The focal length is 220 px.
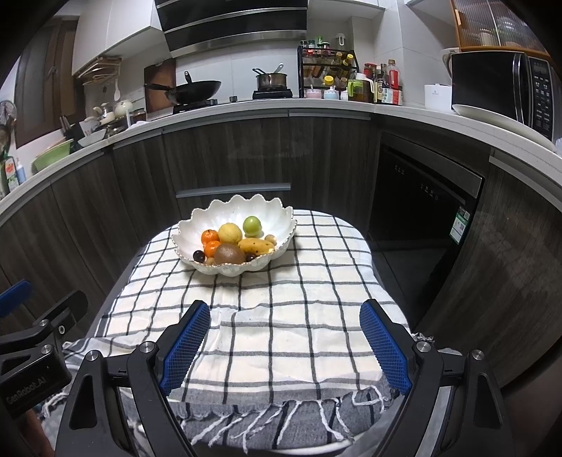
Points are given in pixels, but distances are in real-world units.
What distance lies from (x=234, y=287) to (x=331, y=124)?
0.781 metres

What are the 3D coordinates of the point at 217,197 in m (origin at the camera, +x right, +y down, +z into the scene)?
(-0.329, -0.219, 1.022)

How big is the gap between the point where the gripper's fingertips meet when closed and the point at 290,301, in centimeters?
26.2

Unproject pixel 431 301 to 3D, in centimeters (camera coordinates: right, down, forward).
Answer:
(44.7, 18.1, 53.1)

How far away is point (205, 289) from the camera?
41.0cm

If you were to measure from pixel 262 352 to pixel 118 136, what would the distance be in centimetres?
118.8

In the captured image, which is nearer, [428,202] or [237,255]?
[237,255]

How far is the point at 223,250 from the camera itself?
42.2 cm

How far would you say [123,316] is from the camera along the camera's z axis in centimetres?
33.6

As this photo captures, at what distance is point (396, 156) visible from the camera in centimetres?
70.1

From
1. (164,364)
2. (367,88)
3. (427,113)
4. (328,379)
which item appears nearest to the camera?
(164,364)

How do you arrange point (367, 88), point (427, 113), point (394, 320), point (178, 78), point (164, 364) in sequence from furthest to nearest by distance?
point (178, 78) → point (367, 88) → point (427, 113) → point (394, 320) → point (164, 364)

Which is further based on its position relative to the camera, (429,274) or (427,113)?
(429,274)

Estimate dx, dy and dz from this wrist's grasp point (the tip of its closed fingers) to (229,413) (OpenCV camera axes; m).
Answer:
(-0.072, 0.184, 0.078)

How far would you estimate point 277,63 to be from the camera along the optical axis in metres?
1.067

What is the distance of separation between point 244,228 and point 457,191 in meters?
0.540

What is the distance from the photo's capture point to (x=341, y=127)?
32.60 inches

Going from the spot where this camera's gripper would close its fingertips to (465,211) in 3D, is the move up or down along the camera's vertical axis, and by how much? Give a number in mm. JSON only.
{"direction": "up", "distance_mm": 108}

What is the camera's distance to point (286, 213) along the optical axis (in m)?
0.526

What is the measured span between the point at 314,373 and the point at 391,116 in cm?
86.9

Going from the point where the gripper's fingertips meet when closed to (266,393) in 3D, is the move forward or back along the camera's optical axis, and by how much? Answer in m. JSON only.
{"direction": "forward", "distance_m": 0.110}

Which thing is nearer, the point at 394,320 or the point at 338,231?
the point at 394,320

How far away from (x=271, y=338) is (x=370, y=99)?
120.6cm

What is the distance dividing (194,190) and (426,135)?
1020 mm

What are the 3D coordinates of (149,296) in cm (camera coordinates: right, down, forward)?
(-28.7, 11.6, 38.6)

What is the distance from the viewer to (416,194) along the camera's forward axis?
60.3cm

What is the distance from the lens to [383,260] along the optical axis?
91.0 centimetres
